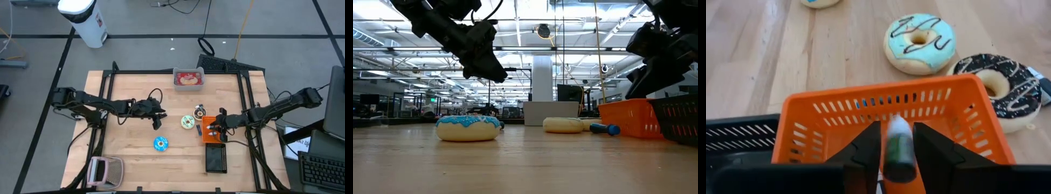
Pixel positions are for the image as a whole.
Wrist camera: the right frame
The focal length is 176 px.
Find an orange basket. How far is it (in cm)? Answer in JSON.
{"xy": [841, 108], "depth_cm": 15.0}
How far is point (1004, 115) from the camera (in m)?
0.142
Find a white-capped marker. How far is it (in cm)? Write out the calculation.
Location: (899, 148)
Edges: (886, 148), (913, 148)
Span in the image = 913 - 886 = 27 px
Physical span ~ 1.5 cm
Distance = focal length * physical span / span in the image = 176 * 1.5 / 27 = 9.8 cm
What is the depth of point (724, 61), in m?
0.246
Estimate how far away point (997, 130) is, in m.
0.109
